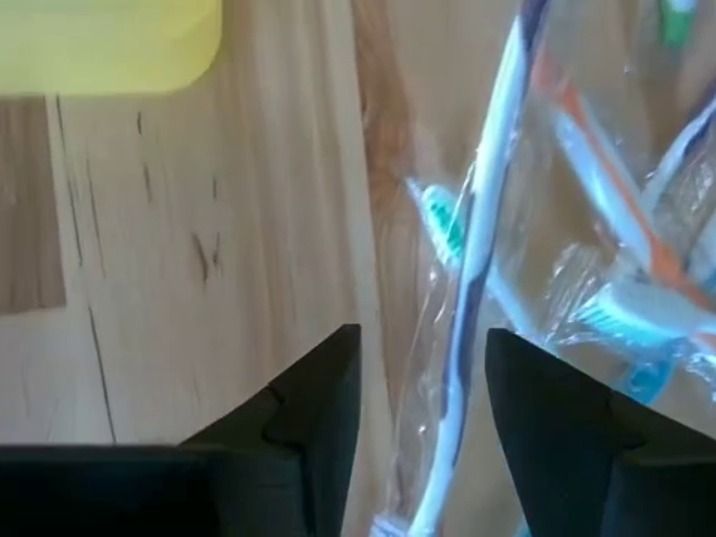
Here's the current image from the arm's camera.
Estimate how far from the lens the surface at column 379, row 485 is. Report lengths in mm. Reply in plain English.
The surface at column 379, row 485 lies at roughly 146 millimetres from the camera.
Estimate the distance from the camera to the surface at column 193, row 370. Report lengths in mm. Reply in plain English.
The surface at column 193, row 370 lies at roughly 138 millimetres from the camera.
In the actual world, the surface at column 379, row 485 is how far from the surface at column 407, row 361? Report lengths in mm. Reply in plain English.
The surface at column 379, row 485 and the surface at column 407, row 361 are 39 millimetres apart.
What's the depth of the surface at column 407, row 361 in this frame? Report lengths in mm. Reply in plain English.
In this image, the depth of the surface at column 407, row 361 is roughly 148 millimetres.
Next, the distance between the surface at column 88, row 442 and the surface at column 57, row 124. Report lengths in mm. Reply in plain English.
The distance separating the surface at column 88, row 442 and the surface at column 57, row 124 is roughly 87 millimetres.
